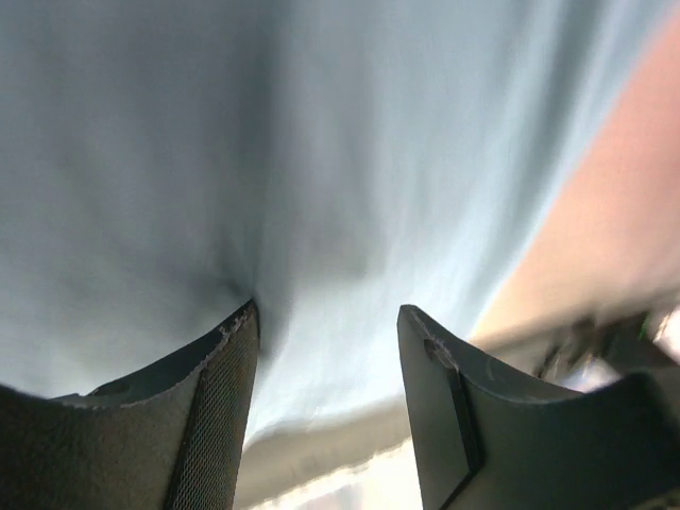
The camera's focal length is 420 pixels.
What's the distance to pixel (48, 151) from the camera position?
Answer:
about 10.7 centimetres
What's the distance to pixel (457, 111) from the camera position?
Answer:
about 14.3 centimetres
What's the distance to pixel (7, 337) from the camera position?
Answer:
about 13.4 centimetres
